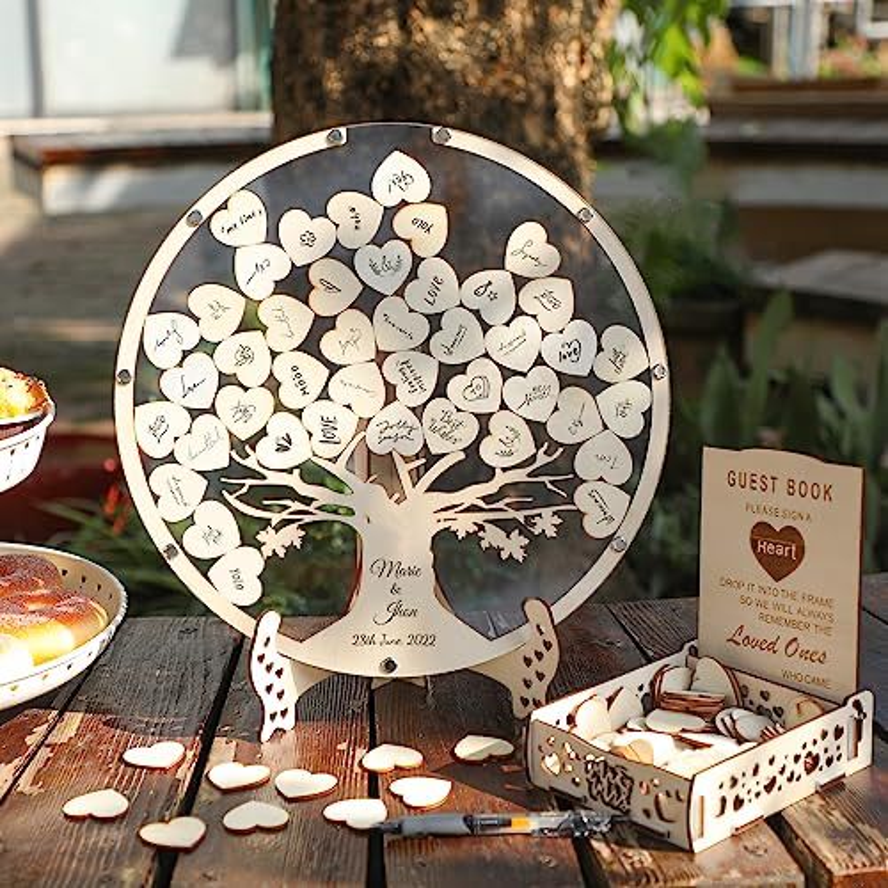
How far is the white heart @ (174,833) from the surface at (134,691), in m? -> 0.26 m
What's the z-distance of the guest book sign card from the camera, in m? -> 1.66 m
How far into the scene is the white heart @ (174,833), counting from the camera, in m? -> 1.52 m
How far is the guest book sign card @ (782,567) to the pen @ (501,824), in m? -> 0.27 m
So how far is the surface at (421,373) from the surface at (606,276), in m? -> 0.15 m
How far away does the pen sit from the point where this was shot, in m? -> 1.52 m
